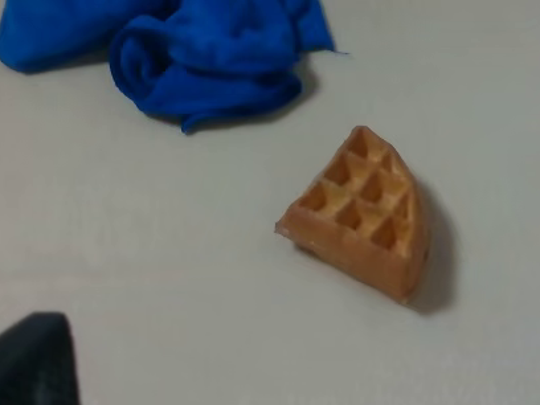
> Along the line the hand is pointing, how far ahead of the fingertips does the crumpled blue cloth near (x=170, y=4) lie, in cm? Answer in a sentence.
The gripper's remaining advance to be level with the crumpled blue cloth near (x=170, y=4) is 43.0 centimetres.
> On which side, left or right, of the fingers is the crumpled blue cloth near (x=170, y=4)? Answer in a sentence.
Relative to the gripper, the crumpled blue cloth near (x=170, y=4) is on the left.
